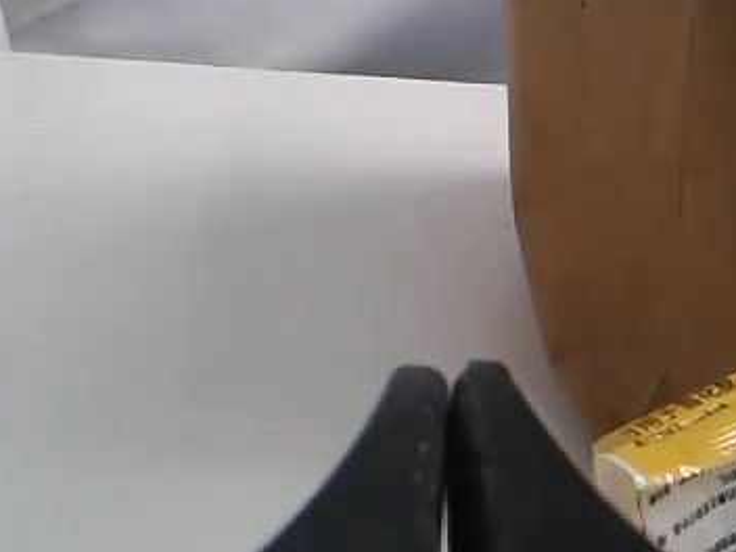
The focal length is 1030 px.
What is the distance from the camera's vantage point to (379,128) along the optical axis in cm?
62.9

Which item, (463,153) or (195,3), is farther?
(195,3)

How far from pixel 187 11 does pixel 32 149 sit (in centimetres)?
26.9

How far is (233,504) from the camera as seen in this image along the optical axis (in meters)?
0.38

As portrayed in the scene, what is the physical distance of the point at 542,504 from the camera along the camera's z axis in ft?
0.28

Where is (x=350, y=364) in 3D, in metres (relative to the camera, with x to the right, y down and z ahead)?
(-0.007, 0.038, 0.444)

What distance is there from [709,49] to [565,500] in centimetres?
24.5

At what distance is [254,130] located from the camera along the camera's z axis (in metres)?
0.62

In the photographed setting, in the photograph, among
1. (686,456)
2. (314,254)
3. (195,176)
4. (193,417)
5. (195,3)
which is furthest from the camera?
(195,3)

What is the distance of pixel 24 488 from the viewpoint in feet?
1.27

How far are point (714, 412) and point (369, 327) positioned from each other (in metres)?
0.24

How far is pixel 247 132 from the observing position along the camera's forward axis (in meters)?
0.62

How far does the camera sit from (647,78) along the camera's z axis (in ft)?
1.06

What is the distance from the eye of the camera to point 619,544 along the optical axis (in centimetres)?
7.8

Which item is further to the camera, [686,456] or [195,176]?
[195,176]

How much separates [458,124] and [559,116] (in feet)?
0.85

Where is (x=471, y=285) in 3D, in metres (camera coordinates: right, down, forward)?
(0.050, 0.005, 0.491)

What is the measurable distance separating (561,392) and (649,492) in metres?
0.20

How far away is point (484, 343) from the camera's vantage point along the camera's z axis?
1.494 ft

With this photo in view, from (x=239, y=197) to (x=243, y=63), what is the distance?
31.9 cm

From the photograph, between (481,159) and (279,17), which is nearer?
(481,159)

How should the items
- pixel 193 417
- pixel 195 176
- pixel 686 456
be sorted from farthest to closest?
pixel 195 176
pixel 193 417
pixel 686 456

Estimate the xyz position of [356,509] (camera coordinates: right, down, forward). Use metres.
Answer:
(-0.001, 0.019, 0.085)
